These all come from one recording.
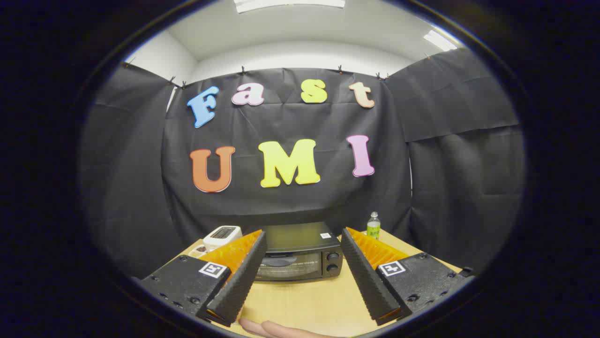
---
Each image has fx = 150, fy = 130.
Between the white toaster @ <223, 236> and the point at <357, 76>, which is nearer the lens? white toaster @ <223, 236>
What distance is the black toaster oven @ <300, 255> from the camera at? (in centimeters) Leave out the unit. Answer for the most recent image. 38.7
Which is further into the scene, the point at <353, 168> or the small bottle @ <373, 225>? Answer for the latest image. point at <353, 168>
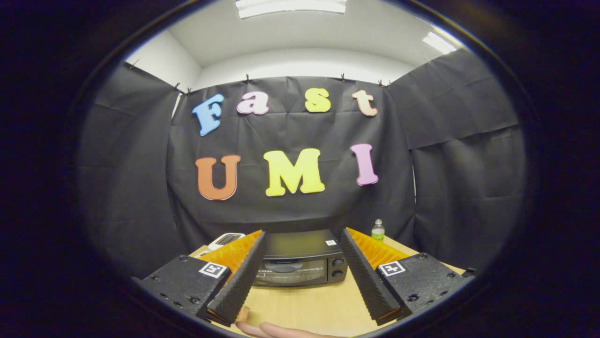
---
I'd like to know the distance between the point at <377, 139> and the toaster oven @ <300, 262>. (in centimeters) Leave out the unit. 106.0
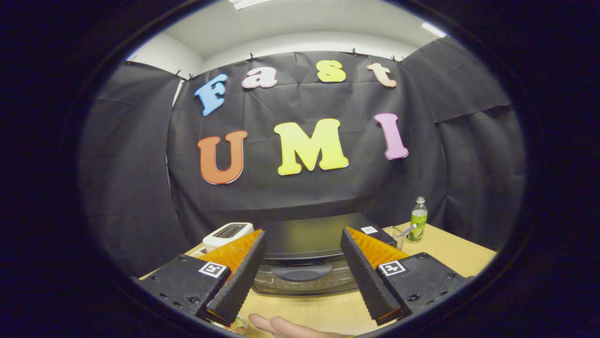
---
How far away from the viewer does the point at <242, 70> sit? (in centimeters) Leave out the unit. 85.0
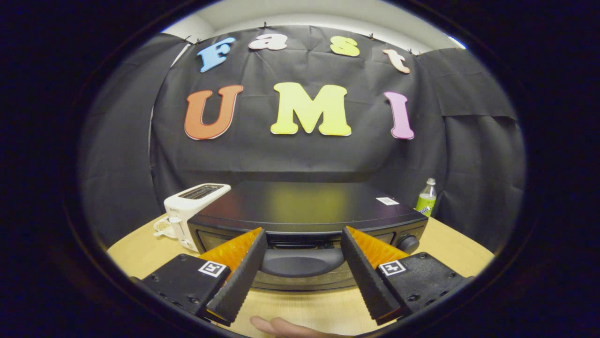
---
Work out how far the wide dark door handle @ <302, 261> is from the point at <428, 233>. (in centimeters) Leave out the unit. 47.9
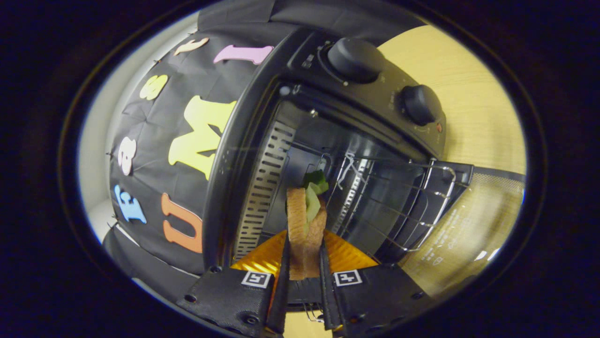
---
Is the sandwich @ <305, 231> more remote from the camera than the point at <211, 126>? No
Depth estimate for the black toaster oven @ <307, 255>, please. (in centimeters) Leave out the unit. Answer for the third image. 24.3
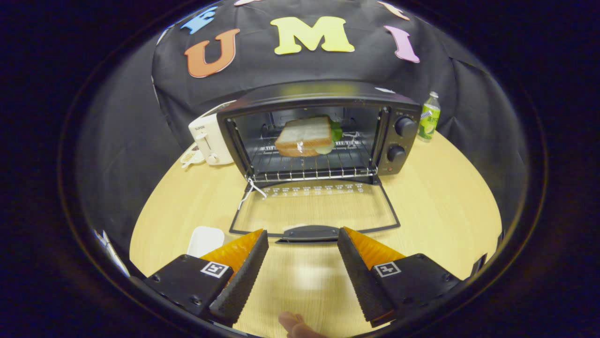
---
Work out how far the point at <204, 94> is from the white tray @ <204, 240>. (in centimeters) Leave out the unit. 73.9
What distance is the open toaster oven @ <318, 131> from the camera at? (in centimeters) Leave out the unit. 28.3
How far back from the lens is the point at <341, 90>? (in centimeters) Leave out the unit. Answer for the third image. 83.6
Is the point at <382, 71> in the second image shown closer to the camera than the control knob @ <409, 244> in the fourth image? No
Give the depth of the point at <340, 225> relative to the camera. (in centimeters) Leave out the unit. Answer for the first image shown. 91.0
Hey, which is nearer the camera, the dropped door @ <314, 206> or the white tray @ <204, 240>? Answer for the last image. white tray
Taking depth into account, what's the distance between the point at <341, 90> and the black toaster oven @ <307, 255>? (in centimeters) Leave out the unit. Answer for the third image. 102.2
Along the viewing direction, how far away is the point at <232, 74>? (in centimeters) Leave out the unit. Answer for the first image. 96.2
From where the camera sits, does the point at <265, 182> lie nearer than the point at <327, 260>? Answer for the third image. No
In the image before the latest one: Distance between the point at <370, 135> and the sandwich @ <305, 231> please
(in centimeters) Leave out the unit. 9.4
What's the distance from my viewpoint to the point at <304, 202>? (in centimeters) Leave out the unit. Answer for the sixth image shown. 27.6
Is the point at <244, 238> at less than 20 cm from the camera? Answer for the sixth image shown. Yes
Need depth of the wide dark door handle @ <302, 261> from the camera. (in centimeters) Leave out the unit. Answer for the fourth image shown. 11.4
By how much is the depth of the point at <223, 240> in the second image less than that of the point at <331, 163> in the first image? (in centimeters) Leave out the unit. 39.3
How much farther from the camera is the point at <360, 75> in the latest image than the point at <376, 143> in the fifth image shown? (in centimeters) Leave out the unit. 39.1
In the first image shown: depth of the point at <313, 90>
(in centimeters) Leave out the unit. 104.3
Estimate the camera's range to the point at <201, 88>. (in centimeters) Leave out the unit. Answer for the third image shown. 82.5
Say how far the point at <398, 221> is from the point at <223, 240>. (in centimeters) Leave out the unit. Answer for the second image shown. 113.3
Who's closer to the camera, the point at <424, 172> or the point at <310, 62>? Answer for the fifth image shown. point at <310, 62>
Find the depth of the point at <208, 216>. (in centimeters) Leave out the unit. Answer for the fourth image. 16.2
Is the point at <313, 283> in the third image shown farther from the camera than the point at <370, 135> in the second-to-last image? Yes
